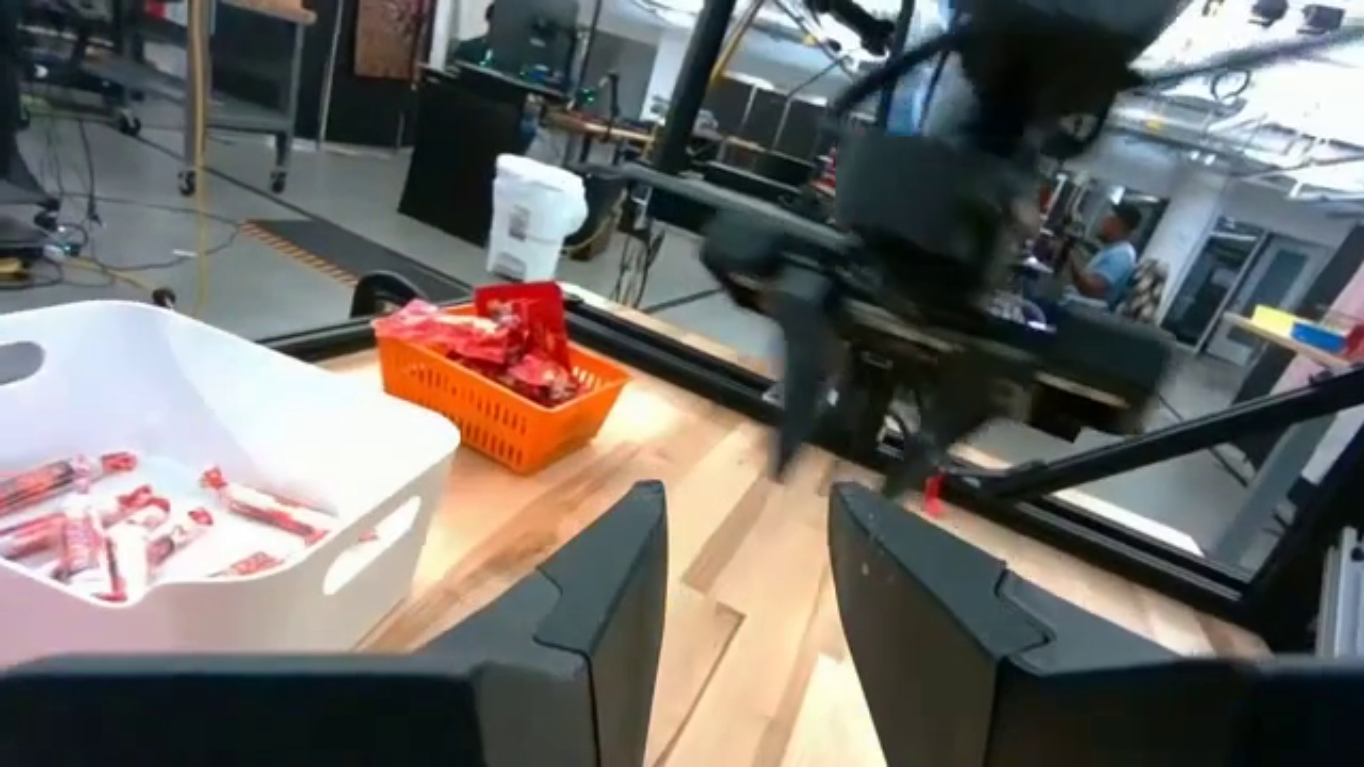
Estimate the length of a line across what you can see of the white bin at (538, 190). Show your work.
True size ≈ 46.9 cm
Opposite edges: (493, 215), (580, 225)
Size in the image = √((580 − 493)² + (225 − 215)²) = 88 px
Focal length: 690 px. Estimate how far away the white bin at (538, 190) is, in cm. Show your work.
Depth = focal length × true size / size in the image = 690 × 46.9 / 88 = 367.7 cm
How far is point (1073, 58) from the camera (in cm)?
22.0
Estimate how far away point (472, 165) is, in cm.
417.2
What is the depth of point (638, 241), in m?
1.178
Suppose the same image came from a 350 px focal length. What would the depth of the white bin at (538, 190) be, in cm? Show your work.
Depth = focal length × true size / size in the image = 350 × 46.9 / 88 = 186.5 cm
